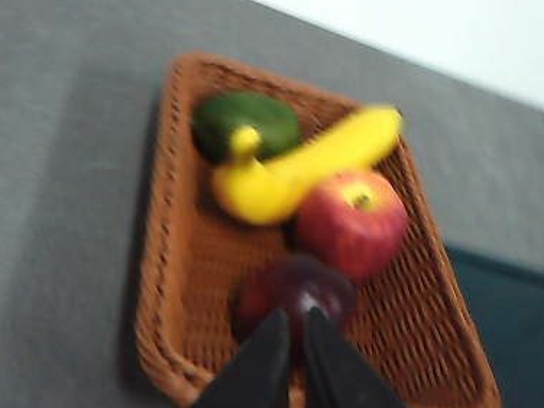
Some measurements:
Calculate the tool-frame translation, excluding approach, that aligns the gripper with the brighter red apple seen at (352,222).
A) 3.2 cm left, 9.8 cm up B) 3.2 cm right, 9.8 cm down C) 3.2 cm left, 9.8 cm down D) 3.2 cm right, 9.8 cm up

B

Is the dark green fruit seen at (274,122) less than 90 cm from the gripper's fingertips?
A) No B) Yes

B

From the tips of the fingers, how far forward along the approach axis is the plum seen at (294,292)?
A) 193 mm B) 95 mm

A

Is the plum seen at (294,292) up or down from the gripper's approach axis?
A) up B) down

B

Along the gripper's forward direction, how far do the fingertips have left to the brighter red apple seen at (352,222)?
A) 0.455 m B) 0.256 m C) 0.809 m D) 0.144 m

B

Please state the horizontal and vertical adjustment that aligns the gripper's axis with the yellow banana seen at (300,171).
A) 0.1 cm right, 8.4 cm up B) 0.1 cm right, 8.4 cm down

B

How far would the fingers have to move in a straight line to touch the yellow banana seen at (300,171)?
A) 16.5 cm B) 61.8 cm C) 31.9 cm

C

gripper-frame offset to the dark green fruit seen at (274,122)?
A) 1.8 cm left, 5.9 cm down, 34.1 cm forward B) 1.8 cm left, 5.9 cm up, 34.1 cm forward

A

